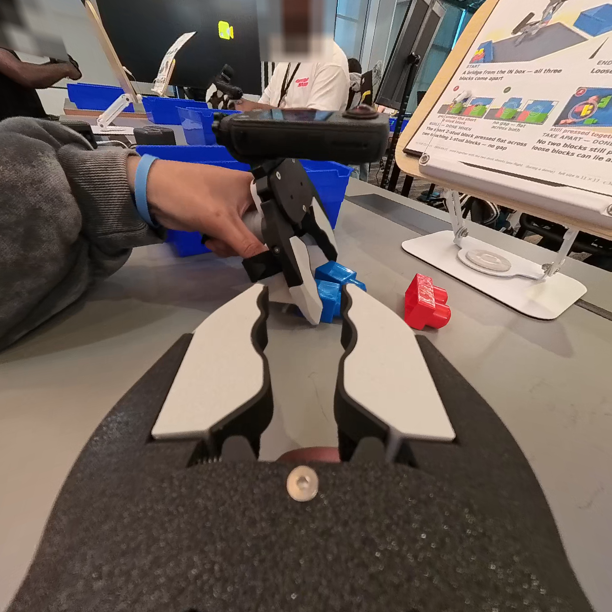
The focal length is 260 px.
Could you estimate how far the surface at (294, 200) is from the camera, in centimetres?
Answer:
22.0 centimetres
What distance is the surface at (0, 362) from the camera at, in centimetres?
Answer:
20.2 centimetres
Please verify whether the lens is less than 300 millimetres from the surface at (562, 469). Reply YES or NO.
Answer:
YES
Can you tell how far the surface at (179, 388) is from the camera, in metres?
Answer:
0.072 metres
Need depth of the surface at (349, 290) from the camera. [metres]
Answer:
0.119 metres
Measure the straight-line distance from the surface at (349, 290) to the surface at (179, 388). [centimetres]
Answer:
7.9 centimetres
